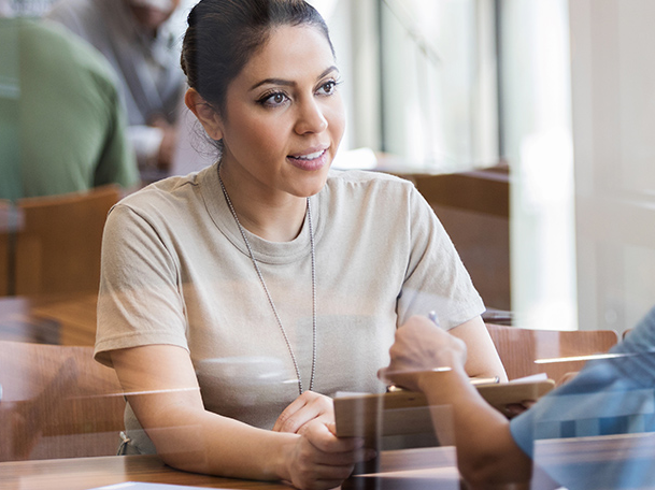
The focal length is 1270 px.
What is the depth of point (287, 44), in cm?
168.1
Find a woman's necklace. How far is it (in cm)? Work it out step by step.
Pixel: (268, 290)
Endpoints: (222, 164), (311, 388)
Apparent size = √((311 - 222)² + (388 - 164)²) = 241 px
Real size ≈ 33.2 cm
Distance from the camera = focal length · real size / apparent size = 1270 · 33.2 / 241 = 175.0 cm
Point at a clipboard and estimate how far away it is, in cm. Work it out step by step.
Pixel: (417, 409)
Endpoints: (338, 420), (553, 385)
Apparent size = √((553 - 338)² + (420 - 385)²) = 218 px
Real size ≈ 27.9 cm
Distance from the camera = focal length · real size / apparent size = 1270 · 27.9 / 218 = 162.5 cm
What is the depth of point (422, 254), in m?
1.769
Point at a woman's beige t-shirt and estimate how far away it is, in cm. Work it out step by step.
Pixel: (232, 311)
Endpoints: (99, 302), (466, 275)
Apparent size = √((466 - 99)² + (302 - 275)²) = 368 px
Real size ≈ 51.4 cm
Distance from the camera = focal length · real size / apparent size = 1270 · 51.4 / 368 = 177.4 cm
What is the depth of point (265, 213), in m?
1.750
